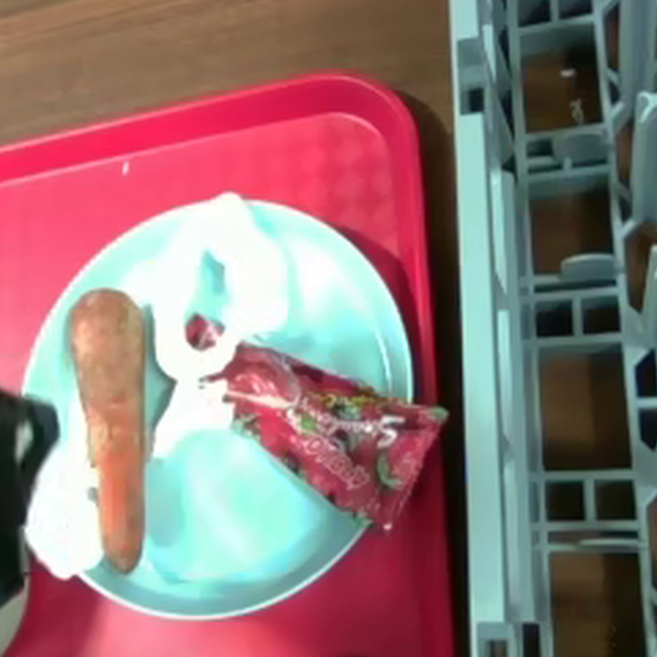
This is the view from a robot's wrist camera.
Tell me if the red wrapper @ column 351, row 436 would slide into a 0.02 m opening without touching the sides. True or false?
false
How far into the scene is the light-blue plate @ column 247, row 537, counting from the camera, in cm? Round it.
about 38 cm
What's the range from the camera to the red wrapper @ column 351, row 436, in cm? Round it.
about 34 cm
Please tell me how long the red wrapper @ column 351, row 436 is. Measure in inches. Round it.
about 3 in
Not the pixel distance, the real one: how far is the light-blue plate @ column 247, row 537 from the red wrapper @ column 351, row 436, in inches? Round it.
about 3 in
